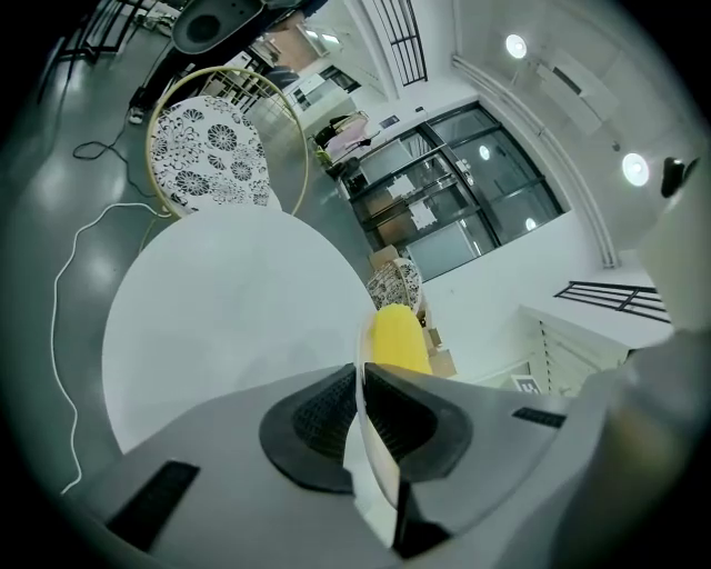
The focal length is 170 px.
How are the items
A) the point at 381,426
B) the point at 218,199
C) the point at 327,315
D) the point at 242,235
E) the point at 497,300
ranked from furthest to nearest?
the point at 497,300 > the point at 218,199 > the point at 327,315 > the point at 242,235 > the point at 381,426

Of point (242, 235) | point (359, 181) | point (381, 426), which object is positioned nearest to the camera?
point (381, 426)

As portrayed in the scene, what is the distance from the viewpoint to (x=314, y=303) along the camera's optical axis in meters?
0.262

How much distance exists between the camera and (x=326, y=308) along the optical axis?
0.282 m

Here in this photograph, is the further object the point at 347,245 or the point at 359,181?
the point at 359,181

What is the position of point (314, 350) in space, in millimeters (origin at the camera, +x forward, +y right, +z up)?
(221, -60, -94)

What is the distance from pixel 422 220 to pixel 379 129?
2321 mm

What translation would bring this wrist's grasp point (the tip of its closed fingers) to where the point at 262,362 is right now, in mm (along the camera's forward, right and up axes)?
(36, -103, -26)

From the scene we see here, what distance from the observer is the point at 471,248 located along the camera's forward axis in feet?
9.756

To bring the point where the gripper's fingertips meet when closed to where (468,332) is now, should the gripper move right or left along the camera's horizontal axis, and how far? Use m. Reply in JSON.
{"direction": "right", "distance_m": 2.108}

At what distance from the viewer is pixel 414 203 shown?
3.294 metres

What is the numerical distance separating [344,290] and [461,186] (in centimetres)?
400.2

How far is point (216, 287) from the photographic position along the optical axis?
0.431 feet

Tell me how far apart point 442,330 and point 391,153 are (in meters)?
4.103

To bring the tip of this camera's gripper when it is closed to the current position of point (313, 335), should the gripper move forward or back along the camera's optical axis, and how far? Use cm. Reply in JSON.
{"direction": "forward", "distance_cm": 12.2}

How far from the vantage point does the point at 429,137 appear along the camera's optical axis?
3004 mm

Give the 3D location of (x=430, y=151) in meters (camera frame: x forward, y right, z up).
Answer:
(3.033, 1.641, 2.984)

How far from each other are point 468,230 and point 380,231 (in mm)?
1847

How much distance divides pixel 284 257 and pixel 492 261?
358.7cm

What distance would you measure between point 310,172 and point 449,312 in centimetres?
362.7

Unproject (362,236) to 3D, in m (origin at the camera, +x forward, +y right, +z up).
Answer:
(3.487, 0.107, 1.012)

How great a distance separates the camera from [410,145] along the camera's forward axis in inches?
128.05

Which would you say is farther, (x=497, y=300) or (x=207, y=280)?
(x=497, y=300)

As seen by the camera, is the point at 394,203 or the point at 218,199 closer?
the point at 218,199

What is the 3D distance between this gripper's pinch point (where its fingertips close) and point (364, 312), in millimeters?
299

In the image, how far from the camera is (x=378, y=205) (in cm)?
353.4

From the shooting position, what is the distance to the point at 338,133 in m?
2.943
